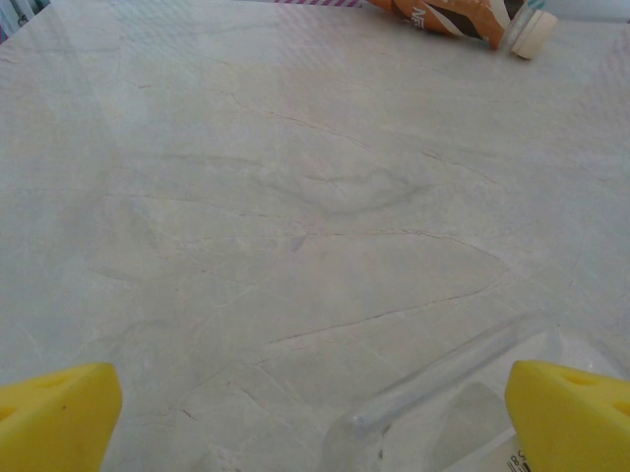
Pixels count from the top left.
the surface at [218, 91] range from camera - 0.271 m
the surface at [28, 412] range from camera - 0.067 m
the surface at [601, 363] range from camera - 0.157 m
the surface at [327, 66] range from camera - 0.296 m
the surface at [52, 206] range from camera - 0.201 m
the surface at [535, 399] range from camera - 0.082 m
